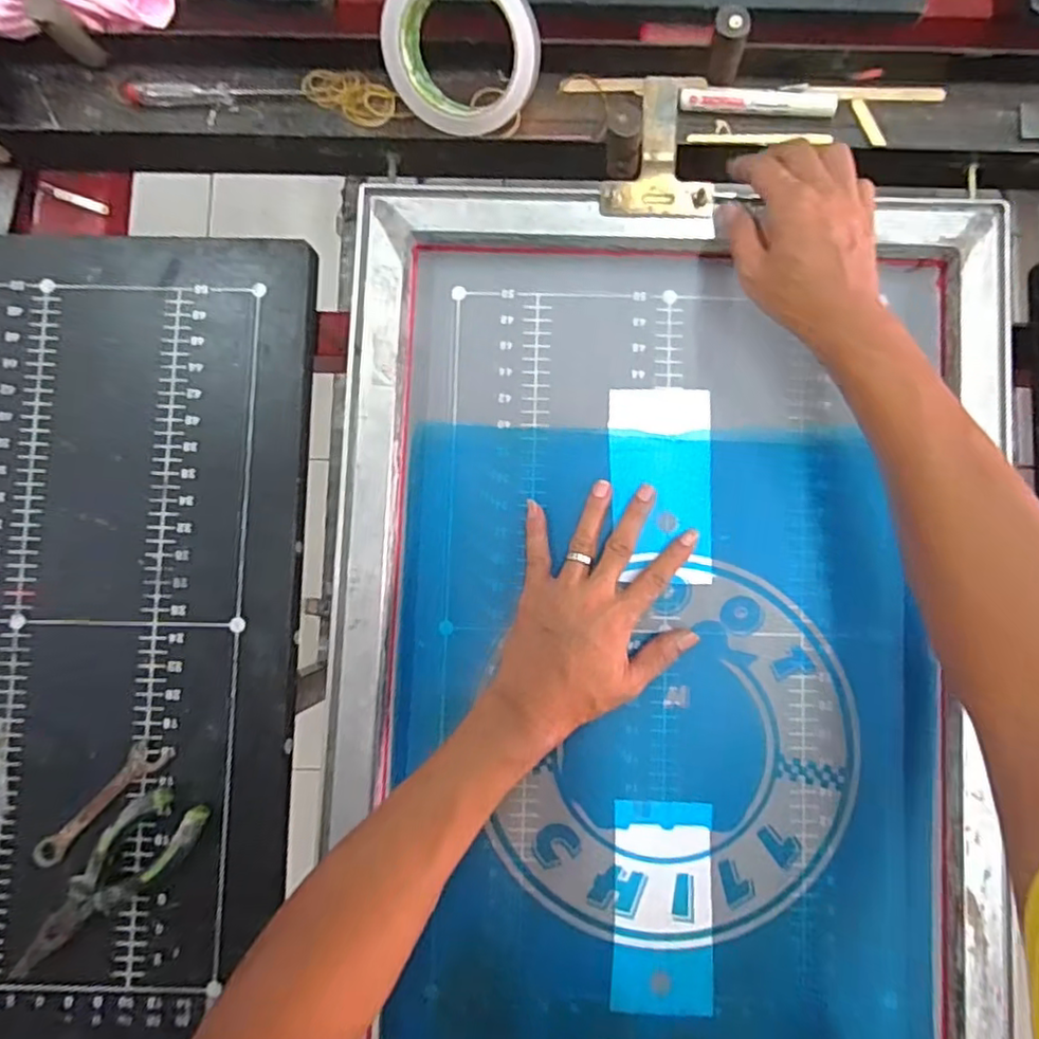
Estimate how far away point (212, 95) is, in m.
0.50
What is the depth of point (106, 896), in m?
0.44
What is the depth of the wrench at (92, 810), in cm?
46.3
